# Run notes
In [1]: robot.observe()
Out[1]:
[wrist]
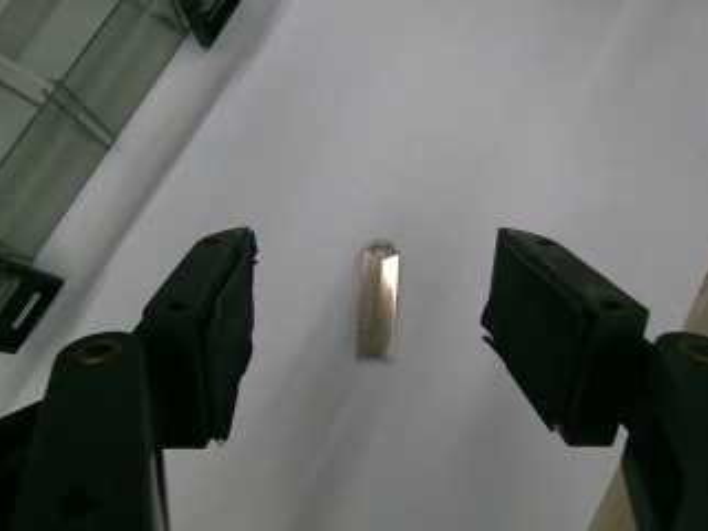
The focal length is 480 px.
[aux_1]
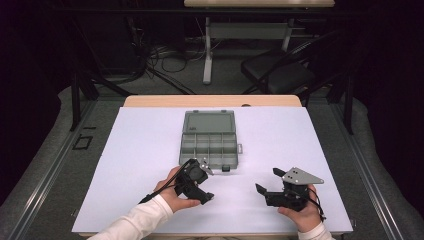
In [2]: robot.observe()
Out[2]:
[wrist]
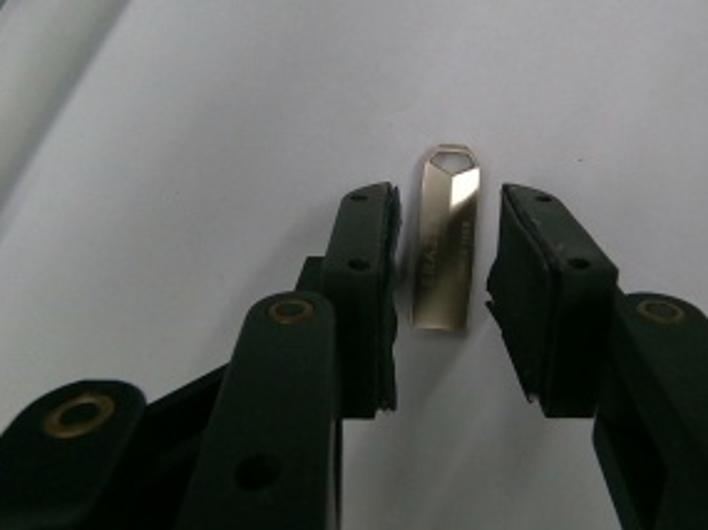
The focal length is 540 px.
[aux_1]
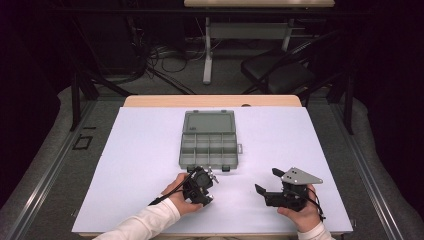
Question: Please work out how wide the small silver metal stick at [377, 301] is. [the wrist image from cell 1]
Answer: 1.3 cm

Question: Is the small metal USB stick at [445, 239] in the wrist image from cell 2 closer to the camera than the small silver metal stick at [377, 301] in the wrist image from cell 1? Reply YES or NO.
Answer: YES

